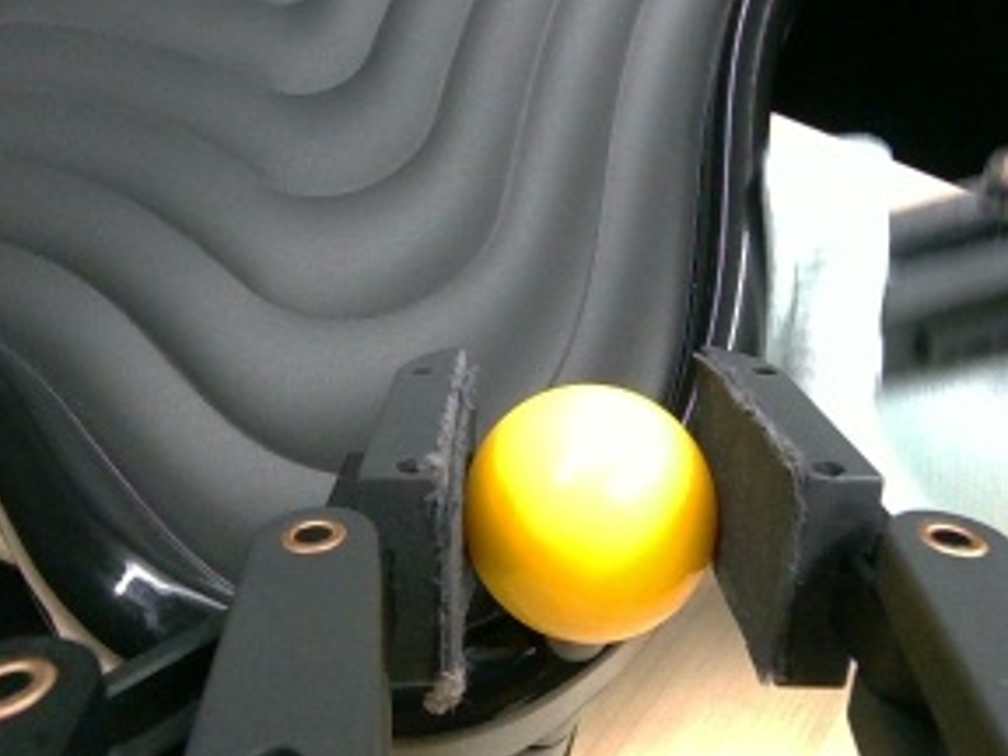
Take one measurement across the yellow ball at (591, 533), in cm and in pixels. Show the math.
Actual span ~ 2.9 cm
Edge pixels: (591, 386), (591, 642)
Apparent span = 642 - 386 = 256 px
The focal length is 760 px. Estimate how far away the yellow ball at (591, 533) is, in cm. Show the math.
Distance from the camera = focal length * actual span / apparent span = 760 * 2.9 / 256 = 8.6 cm
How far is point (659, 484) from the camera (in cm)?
8.4
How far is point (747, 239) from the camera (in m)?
0.148
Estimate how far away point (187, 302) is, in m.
0.141
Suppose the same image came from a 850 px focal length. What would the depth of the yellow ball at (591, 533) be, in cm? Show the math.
Distance from the camera = focal length * actual span / apparent span = 850 * 2.9 / 256 = 9.6 cm
